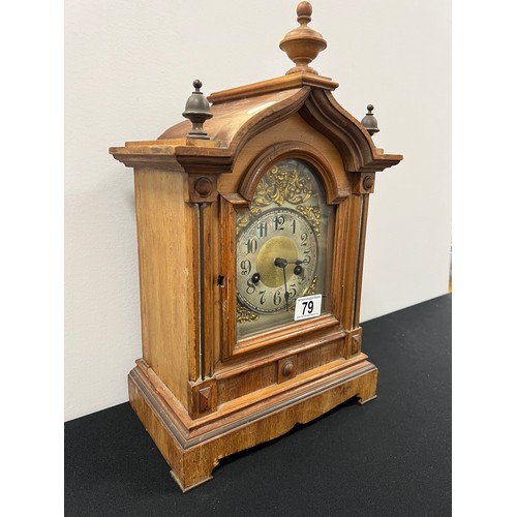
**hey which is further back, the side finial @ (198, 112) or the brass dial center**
Comparing how far the side finial @ (198, 112) and the brass dial center are from the camera, the farther is the brass dial center.

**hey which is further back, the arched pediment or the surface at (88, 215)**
Comparing how far the arched pediment and the surface at (88, 215) are from the camera, the farther is the surface at (88, 215).

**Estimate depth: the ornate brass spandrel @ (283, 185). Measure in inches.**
The z-distance from the camera to the ornate brass spandrel @ (283, 185) is 26.0 inches.

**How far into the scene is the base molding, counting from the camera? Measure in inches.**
The camera sees the base molding at a depth of 25.8 inches.

